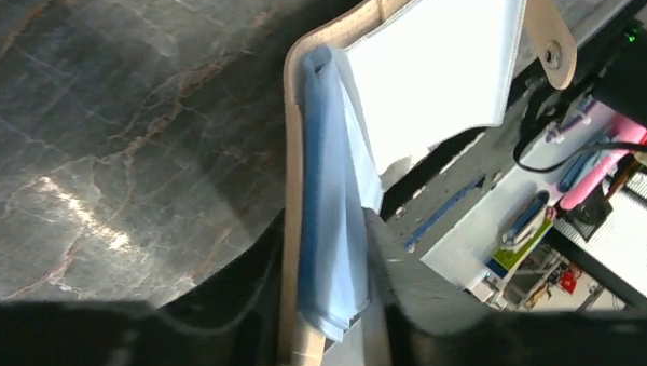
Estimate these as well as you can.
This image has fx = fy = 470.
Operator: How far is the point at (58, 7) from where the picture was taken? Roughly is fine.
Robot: 8 centimeters
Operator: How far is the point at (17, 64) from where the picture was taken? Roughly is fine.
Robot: 8 centimeters
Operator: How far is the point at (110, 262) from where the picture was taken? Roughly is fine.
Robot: 14 centimeters
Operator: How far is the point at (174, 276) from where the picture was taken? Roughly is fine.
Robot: 16 centimeters
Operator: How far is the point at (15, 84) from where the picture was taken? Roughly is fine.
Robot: 9 centimeters
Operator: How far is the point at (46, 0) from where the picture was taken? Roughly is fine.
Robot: 8 centimeters
